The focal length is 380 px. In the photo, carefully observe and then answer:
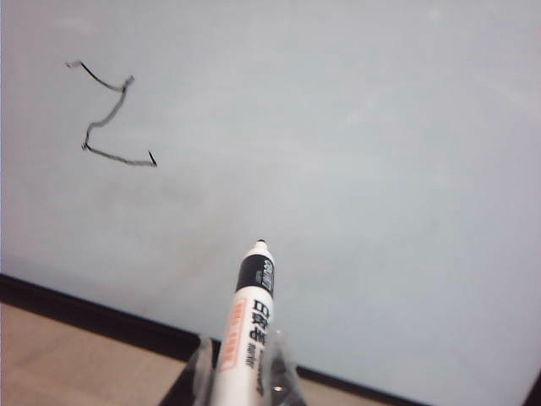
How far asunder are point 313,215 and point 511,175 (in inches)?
5.55

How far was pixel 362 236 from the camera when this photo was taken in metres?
0.307

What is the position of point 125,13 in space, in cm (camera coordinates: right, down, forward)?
(-11.5, -14.5, 29.8)

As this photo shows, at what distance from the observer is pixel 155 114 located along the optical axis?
322 millimetres

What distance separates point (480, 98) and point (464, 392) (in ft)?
0.818

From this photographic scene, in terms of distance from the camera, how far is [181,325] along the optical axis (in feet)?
1.358

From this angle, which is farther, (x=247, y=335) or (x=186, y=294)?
(x=186, y=294)

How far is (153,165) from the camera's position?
342 millimetres

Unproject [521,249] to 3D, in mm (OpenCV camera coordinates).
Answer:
(174, 33, 272)

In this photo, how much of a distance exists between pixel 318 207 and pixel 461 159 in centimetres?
10.8

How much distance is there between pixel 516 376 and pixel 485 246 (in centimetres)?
12.3

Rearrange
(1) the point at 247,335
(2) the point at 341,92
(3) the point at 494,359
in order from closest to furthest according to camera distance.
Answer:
1. (1) the point at 247,335
2. (2) the point at 341,92
3. (3) the point at 494,359

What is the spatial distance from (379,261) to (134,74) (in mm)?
250

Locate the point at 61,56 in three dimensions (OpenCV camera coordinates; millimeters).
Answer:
(-183, -124, 330)

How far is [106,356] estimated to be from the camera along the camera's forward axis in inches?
16.43

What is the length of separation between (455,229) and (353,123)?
0.353 feet

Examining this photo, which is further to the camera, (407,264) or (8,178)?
(8,178)

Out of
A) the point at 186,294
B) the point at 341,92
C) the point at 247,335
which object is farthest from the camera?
the point at 186,294

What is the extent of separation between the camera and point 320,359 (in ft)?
1.217

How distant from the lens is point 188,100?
30.8 centimetres

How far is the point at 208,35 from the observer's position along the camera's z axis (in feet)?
0.932

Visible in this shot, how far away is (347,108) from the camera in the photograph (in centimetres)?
27.2
